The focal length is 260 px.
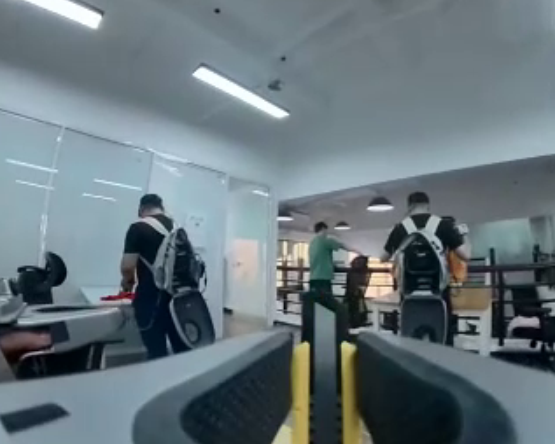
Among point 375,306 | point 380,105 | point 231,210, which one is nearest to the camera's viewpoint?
point 375,306

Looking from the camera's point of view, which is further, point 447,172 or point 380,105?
point 380,105

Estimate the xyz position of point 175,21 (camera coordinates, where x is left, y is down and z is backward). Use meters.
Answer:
(1.236, -2.229, -2.516)

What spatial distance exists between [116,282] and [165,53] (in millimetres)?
2817

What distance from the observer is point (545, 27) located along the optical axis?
158.2 cm

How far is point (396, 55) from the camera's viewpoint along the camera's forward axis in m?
2.788

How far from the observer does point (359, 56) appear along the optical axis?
295.4 centimetres

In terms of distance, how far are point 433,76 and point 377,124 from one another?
105.4 cm

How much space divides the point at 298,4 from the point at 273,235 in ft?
10.839

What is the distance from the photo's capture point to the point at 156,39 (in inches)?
107.42

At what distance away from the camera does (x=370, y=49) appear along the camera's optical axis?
2.811m

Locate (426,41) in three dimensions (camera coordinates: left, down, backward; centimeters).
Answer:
(-173.7, -221.4, -245.9)

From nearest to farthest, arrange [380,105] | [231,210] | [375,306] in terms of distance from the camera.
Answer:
[375,306] < [380,105] < [231,210]

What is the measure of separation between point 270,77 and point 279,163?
1557 millimetres

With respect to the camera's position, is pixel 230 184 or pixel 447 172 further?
pixel 230 184

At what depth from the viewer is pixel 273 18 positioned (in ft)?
8.278

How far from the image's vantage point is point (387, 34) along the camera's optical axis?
249.9 cm

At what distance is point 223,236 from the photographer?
3832 millimetres

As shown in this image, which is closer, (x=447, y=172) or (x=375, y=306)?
(x=375, y=306)

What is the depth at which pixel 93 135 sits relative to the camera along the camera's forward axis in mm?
2810

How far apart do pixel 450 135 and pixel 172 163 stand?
11.775 feet

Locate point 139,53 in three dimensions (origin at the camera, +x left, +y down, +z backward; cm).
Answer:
(184.8, -210.7, -291.3)

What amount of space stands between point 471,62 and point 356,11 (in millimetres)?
1695
